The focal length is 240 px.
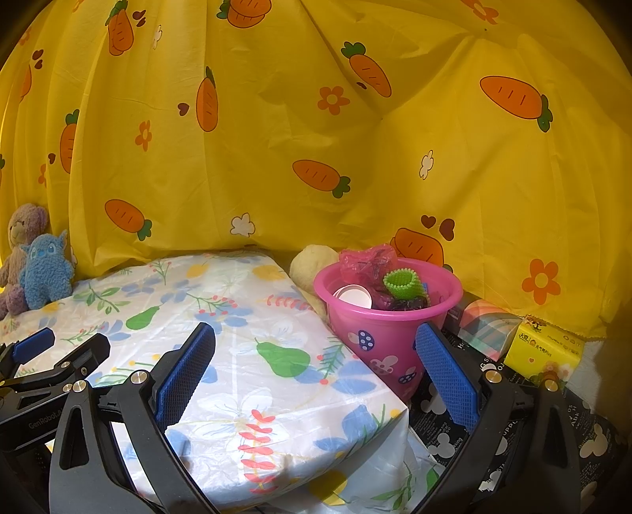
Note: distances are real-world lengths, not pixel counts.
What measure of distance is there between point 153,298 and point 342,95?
673 mm

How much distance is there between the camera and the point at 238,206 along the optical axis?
55.9cm

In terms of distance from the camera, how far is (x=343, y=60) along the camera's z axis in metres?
0.457

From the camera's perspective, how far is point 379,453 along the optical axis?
0.764 feet

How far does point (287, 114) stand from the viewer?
57.7 centimetres

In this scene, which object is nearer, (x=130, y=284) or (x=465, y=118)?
(x=465, y=118)

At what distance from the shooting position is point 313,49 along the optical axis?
17.63 inches

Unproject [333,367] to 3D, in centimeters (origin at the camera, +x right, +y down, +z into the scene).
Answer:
(2.6, 14.4, 30.1)

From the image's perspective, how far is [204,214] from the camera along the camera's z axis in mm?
543

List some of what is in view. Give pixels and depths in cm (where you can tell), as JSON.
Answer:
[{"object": "flowered table", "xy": [221, 340], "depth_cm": 34.7}, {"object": "green ribbed cup", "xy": [402, 283], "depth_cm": 35.2}, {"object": "crumpled pink bag", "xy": [365, 259], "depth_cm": 38.9}, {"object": "white cup", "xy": [353, 296]}, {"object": "blue monster", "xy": [46, 273]}, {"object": "cream plush ball", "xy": [310, 263], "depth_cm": 59.1}]

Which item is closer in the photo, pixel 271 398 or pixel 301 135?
pixel 271 398

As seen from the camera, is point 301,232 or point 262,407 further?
point 301,232

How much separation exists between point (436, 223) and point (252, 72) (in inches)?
24.25

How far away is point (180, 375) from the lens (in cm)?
7.3

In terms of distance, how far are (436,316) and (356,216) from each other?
48.4 cm

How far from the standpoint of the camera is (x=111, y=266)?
1.642 feet

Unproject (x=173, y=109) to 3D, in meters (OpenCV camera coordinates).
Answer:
(-0.315, -0.336, 0.405)

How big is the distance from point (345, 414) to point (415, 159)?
555 millimetres
